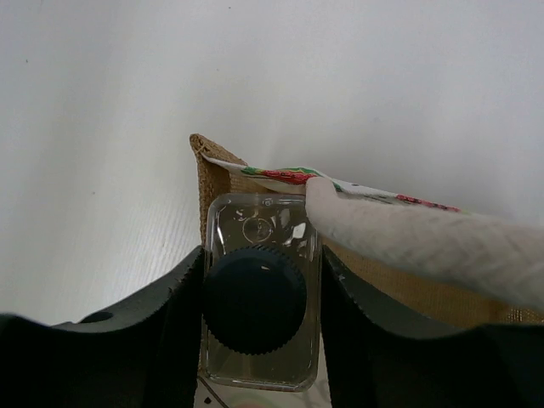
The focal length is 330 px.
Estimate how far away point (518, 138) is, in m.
0.266
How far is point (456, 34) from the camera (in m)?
0.279
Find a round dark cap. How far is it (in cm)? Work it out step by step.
Location: (253, 291)
Opposite edges: (254, 246), (254, 354)
Apparent span = 354 - 246 = 108 px
True span ≈ 3.3 cm
Distance from the camera = focal length × true span / apparent span = 330 × 3.3 / 108 = 10.1 cm
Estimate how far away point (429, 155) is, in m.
0.275
